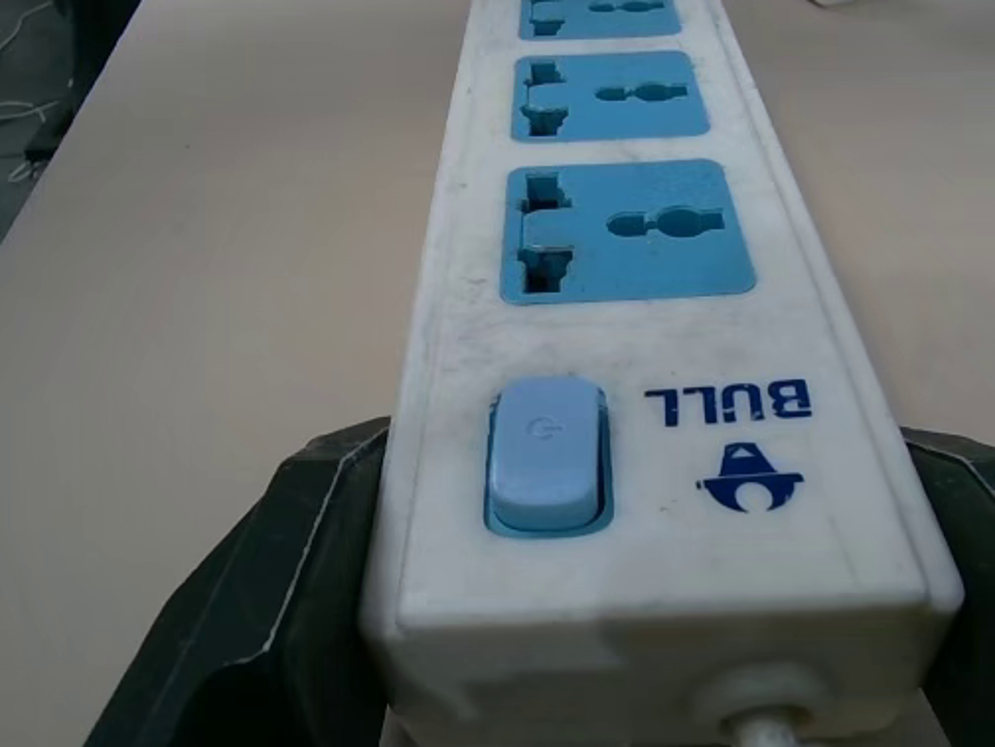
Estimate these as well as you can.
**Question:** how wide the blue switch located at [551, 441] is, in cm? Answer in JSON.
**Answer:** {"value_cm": 1.1}

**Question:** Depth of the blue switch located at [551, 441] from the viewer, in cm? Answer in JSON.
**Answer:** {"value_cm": 7.6}

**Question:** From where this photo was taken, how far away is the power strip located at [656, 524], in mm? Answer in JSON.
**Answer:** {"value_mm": 72}

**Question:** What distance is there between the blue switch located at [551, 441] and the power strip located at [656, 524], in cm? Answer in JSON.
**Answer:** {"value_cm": 1.3}

